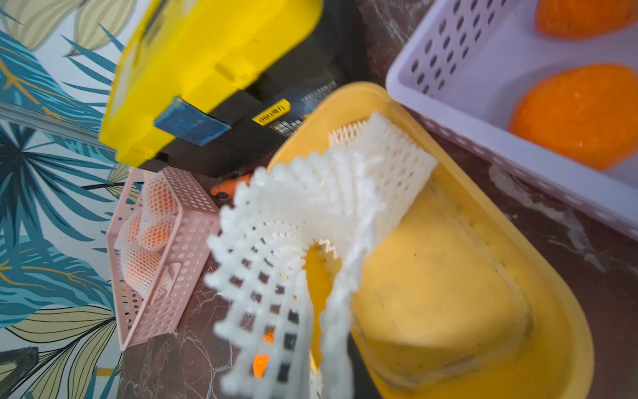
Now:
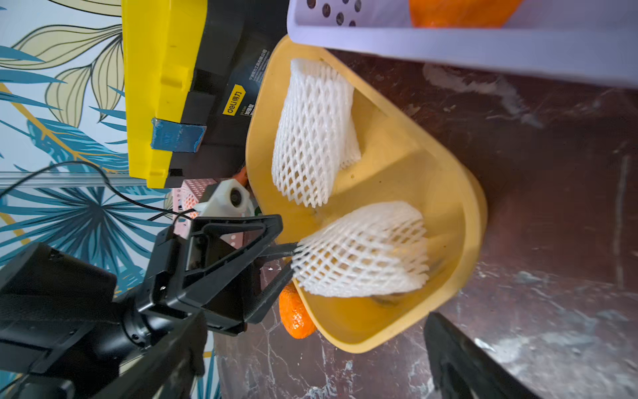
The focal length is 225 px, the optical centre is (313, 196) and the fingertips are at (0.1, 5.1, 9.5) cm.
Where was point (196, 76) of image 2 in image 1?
[258, 79]
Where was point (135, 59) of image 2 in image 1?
[196, 32]
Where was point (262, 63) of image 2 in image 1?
[324, 91]
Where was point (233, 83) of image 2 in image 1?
[283, 97]
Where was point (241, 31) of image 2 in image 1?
[329, 60]
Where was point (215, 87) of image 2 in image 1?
[263, 94]
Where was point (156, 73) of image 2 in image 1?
[212, 56]
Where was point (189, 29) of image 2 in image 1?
[285, 34]
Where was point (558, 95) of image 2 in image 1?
[624, 248]
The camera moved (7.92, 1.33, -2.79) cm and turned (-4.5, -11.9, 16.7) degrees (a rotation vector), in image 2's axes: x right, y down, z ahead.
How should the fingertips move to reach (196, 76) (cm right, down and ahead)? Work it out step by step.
In image 1: (258, 79)
Lens distortion: small
Corrected for the turn = (258, 79) rotated by (4.5, 11.9, -16.7) degrees = (270, 76)
Disparity in x = 270 - 196 = 74 px
Pixels from centre = 270 - 313 = -43 px
Depth = (focal length * move right - pixels from centre * move ahead) / disparity = (225 * 7.92 - (-43) * (-2.79)) / 74 = (1782 - 119.97) / 74 = 1662.03 / 74 = 22.5 cm
Right of the camera ~ -11.8 cm
Down from the camera ~ -11.2 cm
Offset = (right, down, depth) - fingertips = (-11.8, -11.2, 22.5) - (0.1, 5.1, 9.5) = (-11.9, -16.3, 13.0) cm
Is that point where the fingertips would close? no
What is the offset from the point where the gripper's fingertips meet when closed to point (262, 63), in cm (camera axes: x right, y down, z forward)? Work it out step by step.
In image 1: (324, 91)
Lens distortion: small
Corrected for the turn = (324, 91) rotated by (4.5, 11.9, -16.7) degrees = (337, 61)
Disparity in x = 337 - 262 = 75 px
Pixels from centre = 337 - 313 = 24 px
Depth = (focal length * move right - pixels from centre * move ahead) / disparity = (225 * 7.92 - 24 * (-2.79)) / 75 = (1782 - (-66.96)) / 75 = 1848.96 / 75 = 24.7 cm
Right of the camera ~ -5.6 cm
Down from the camera ~ -13.7 cm
Offset = (right, down, depth) - fingertips = (-5.6, -13.7, 24.7) - (0.1, 5.1, 9.5) = (-5.7, -18.8, 15.2) cm
Is that point where the fingertips would close? no
